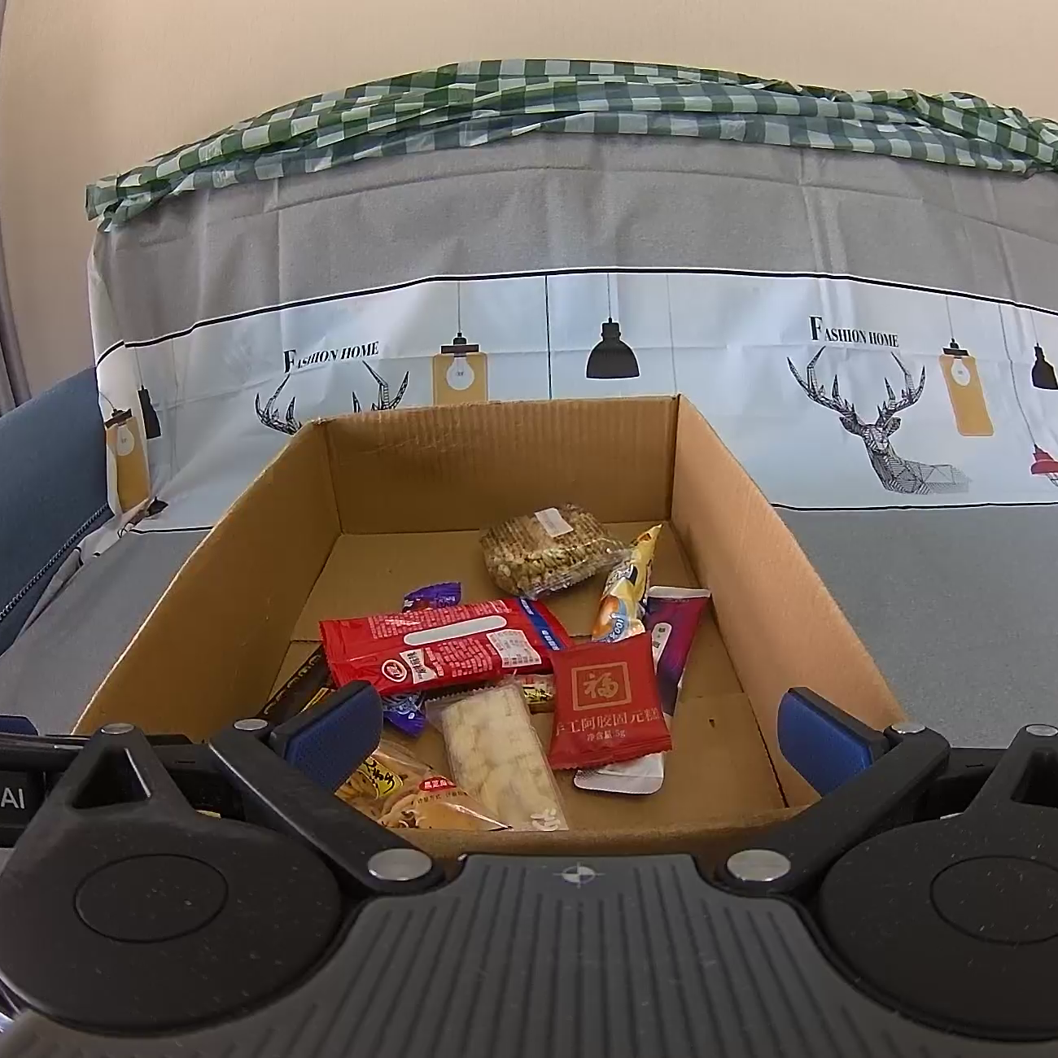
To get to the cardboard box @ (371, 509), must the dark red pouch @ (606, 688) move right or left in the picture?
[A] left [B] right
A
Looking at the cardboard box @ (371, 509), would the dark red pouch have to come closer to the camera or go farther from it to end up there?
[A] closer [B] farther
B
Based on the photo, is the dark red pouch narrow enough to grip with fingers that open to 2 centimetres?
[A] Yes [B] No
B
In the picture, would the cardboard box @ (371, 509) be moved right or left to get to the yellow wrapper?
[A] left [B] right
B
